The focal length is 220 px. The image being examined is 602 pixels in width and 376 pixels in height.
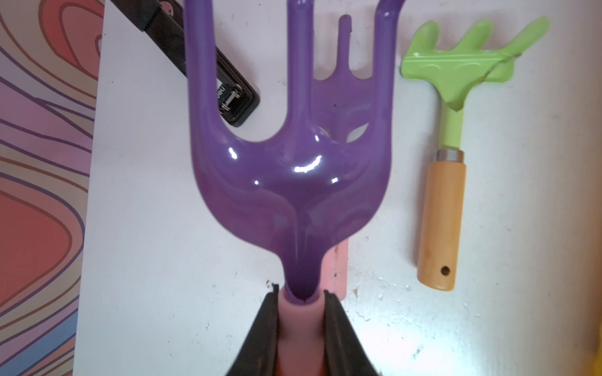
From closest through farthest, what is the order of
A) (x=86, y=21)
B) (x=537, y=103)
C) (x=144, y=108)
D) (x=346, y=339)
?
1. (x=346, y=339)
2. (x=537, y=103)
3. (x=144, y=108)
4. (x=86, y=21)

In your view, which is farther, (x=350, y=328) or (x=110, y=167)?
(x=110, y=167)

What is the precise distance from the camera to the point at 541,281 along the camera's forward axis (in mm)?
151

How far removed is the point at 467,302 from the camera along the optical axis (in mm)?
161

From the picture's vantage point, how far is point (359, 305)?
179 mm

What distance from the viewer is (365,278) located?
17.8 centimetres

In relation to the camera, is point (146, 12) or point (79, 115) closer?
point (146, 12)

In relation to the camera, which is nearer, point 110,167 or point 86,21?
point 110,167

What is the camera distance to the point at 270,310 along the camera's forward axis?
82mm

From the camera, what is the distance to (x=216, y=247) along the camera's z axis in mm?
210

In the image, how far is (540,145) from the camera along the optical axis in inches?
5.96

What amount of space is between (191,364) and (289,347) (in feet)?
0.672

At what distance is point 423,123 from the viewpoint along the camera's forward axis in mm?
169

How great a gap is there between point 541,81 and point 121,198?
38.3cm

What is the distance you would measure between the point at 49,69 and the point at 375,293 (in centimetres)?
42.1

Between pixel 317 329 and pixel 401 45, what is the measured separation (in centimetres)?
19.6

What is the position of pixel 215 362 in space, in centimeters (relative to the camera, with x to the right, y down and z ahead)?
(-8.1, 15.4, 20.8)

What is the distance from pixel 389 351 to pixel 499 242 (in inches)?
4.32

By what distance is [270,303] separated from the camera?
0.282 feet

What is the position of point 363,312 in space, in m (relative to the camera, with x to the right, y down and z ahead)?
(0.050, 0.093, 0.178)

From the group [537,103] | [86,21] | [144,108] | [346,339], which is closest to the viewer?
[346,339]

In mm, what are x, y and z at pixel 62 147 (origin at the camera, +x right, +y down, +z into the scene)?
(-302, -48, 272)

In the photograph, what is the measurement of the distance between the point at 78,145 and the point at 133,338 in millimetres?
241
